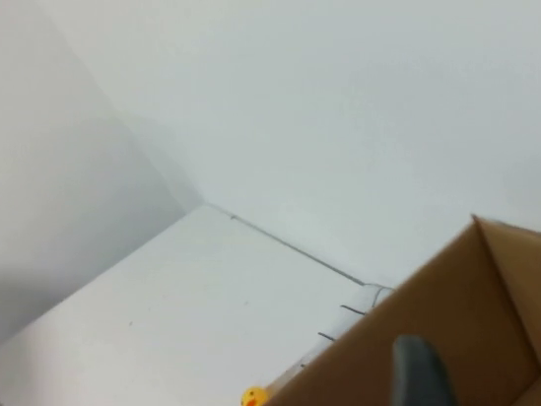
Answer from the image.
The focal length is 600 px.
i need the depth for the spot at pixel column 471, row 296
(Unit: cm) Maybe 39.1 centimetres.
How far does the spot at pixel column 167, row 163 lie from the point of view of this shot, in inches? Looks like 44.9 inches.
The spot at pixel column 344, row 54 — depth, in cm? It's roughly 41.6 centimetres from the lens.
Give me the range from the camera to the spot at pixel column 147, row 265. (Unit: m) The spot at pixel column 147, row 265 sits about 1.061 metres away.
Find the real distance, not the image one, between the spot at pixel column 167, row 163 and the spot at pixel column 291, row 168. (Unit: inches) Around 21.9 inches, point to point.
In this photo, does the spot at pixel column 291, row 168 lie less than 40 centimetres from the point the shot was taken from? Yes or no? No
